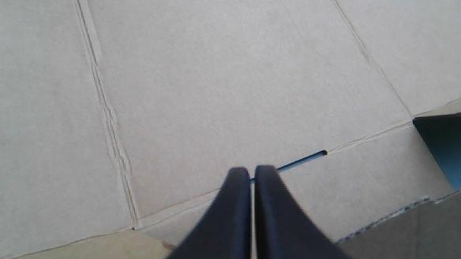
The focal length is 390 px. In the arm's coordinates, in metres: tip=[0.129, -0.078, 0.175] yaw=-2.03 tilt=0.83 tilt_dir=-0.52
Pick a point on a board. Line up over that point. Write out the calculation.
Board: at (237, 41)
Going straight down, the gripper lands at: (240, 238)
Error right in the image ≈ -0.001 m
Error up in the image ≈ 0.132 m
Image right, in the arm's axes = (cos(yaw), sin(yaw)) = (cos(-2.03), sin(-2.03)) = (-0.443, -0.896)
Image up, in the arm's axes = (-sin(yaw), cos(yaw)) = (0.896, -0.443)
Move = error right × image right + error up × image up = -0.001 × (-0.443, -0.896) + 0.132 × (0.896, -0.443) = (0.119, -0.058) m
Target = tip + move = (0.129, -0.078) + (0.119, -0.058) = (0.248, -0.136) m
Distance to move = √(0.119² + (-0.058)²) = 0.132 m
Lined up before the move (within 0.02 m)? 0.132 ≥ 0.02, so no
